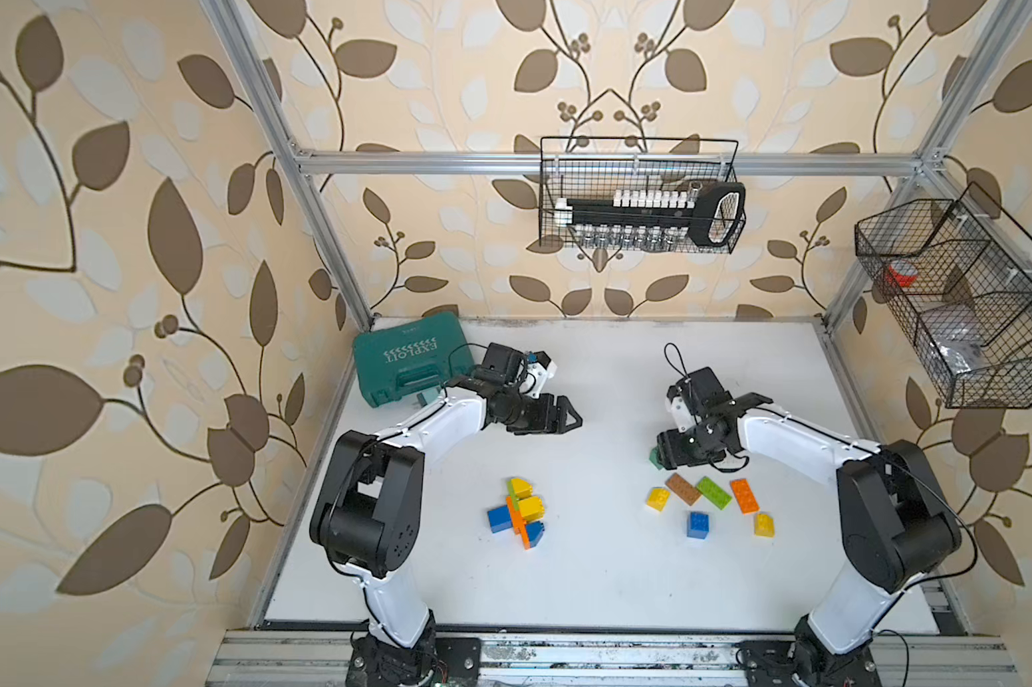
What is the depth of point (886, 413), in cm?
108.0
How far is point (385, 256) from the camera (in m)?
1.11
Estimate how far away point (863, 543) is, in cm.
49.6
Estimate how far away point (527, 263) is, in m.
1.13
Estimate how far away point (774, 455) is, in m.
0.62
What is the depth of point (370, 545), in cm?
48.5
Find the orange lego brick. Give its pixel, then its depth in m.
(520, 524), 0.874 m
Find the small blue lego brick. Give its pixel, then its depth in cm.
(500, 519), 88.7 cm
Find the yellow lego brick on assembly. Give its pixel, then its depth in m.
(532, 508), 0.896 m
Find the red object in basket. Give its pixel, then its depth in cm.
(899, 272), 88.8 cm
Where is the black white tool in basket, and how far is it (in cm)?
(638, 218), 86.1 cm
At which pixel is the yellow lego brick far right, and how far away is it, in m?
(764, 524), 0.872 m
